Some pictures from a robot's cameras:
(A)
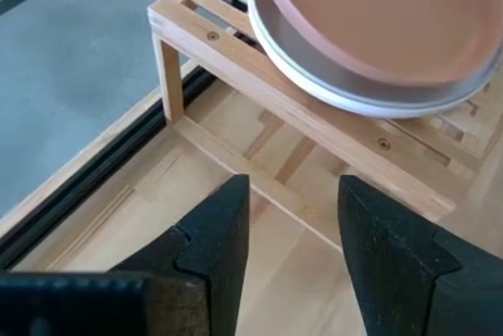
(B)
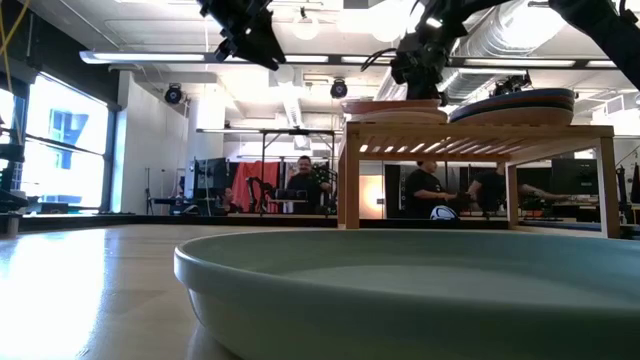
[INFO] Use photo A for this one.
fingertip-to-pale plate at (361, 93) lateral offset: right: 0.049 meters
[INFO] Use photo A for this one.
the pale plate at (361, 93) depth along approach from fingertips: 0.141 meters
